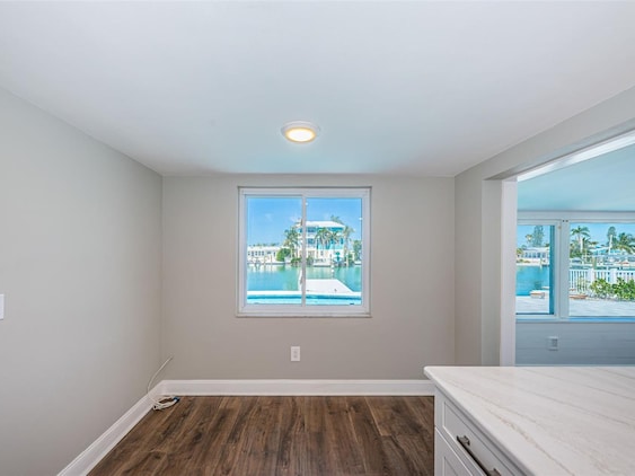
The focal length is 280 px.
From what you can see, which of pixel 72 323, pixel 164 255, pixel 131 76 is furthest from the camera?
pixel 164 255

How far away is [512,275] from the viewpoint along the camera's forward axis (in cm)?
244

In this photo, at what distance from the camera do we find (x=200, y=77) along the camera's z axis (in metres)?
1.19

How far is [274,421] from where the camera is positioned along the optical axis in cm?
241

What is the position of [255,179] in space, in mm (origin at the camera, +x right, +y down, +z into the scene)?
(-649, -595, 2891)

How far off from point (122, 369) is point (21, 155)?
168 centimetres

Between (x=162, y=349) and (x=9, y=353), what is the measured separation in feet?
5.16

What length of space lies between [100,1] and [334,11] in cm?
70

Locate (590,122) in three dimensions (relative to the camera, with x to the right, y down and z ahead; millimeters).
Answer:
(1396, -595, 1557)

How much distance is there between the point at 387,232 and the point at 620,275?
3372mm

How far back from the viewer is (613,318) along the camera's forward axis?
383cm

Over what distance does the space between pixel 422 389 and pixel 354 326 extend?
92 cm

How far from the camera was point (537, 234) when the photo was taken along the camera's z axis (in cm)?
390

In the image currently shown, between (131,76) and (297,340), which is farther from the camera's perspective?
(297,340)

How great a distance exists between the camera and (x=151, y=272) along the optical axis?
2.61m

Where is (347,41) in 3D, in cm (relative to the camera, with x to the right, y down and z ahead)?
(10, -69, 101)

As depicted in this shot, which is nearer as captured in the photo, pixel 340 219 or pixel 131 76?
pixel 131 76

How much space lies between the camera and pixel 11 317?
4.32 ft

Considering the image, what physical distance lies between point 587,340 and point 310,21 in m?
4.85

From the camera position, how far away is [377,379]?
2.91 metres

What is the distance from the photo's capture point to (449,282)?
300cm

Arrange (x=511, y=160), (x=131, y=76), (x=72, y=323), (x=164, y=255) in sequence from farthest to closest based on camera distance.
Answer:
(x=164, y=255) > (x=511, y=160) > (x=72, y=323) > (x=131, y=76)

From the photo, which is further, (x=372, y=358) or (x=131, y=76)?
(x=372, y=358)
